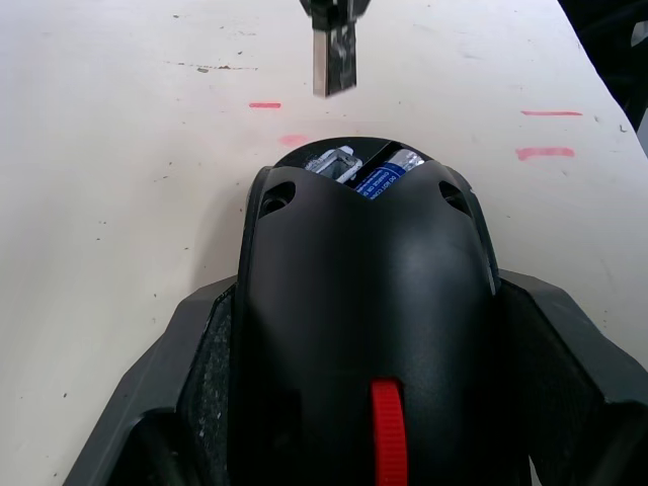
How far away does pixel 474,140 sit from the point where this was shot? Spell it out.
fourteen centimetres
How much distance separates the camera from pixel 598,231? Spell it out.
twelve centimetres
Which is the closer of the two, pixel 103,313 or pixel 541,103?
pixel 103,313
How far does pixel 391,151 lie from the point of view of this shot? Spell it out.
eleven centimetres
